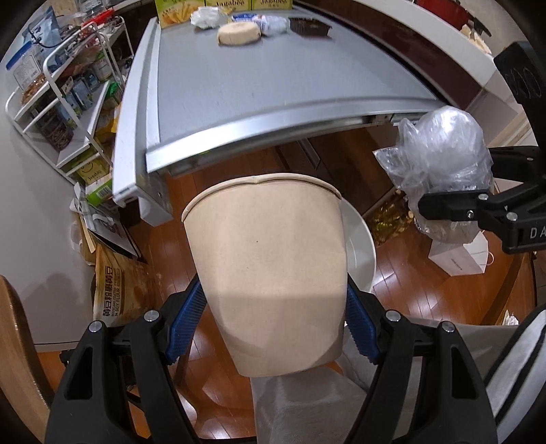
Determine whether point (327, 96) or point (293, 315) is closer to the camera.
Point (293, 315).
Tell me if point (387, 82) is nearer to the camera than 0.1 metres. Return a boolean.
False
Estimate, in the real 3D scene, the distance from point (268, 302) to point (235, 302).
0.013 metres.
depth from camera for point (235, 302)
0.077 metres.
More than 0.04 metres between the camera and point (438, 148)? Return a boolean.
True
